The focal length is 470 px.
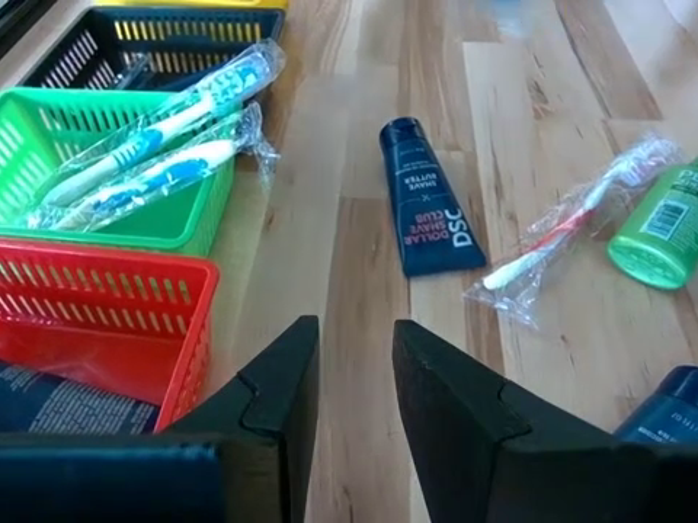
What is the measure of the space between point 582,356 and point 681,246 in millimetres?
75

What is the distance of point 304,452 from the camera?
7.8 cm

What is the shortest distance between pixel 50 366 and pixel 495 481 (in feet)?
0.753

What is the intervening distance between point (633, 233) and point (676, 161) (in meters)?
0.086

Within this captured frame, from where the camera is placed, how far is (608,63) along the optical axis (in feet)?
1.285

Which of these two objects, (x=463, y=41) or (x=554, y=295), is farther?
(x=463, y=41)

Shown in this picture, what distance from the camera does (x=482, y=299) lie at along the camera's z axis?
9.76 inches

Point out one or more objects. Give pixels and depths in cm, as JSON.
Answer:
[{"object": "red basket", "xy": [37, 314], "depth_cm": 22.6}, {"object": "red handle", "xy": [573, 218], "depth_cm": 27.5}, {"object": "navy tube", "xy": [429, 196], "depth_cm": 27.4}, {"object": "green mini bottle", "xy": [675, 218], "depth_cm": 25.2}]

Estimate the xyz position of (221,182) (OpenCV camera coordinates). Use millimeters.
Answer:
(-71, -44, 258)

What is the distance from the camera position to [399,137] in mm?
292

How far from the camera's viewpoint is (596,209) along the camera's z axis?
280mm

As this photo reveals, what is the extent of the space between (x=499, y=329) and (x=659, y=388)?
0.068 m

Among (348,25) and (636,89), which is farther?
(348,25)

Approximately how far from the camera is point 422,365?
0.275 ft

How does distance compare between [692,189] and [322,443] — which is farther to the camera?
[692,189]

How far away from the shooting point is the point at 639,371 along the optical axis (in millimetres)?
227

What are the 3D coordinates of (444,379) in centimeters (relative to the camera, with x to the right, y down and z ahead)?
(1.5, 1.9, 7.6)

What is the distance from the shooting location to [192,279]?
194 mm
